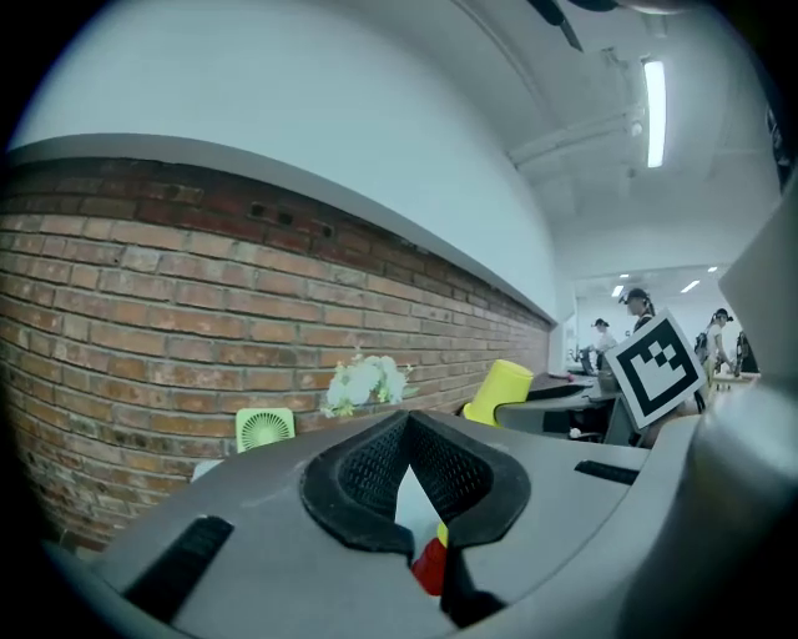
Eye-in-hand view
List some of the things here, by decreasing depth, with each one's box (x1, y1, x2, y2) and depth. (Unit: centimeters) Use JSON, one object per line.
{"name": "white flower bouquet", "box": [322, 352, 416, 417], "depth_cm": 32.3}
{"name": "green fan", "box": [236, 408, 296, 453], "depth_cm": 32.0}
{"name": "yellow bucket", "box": [463, 359, 534, 427], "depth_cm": 18.5}

